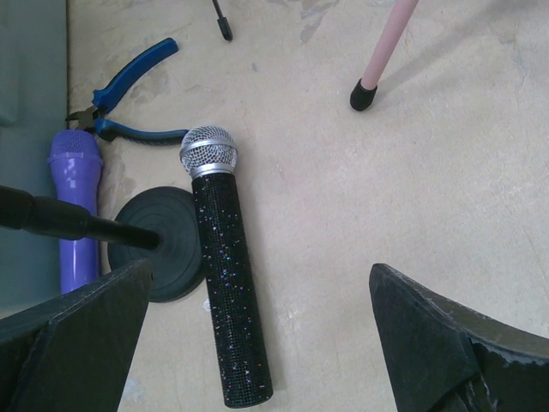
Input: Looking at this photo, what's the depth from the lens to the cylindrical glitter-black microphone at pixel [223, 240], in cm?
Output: Roughly 30.2cm.
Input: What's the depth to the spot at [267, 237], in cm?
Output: Roughly 33.2cm.
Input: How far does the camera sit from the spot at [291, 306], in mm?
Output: Roughly 313mm.
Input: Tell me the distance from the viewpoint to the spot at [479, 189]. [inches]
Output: Roughly 11.5in.
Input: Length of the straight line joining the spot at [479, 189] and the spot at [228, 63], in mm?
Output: Roughly 267mm.
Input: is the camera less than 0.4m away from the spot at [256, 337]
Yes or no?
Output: Yes.
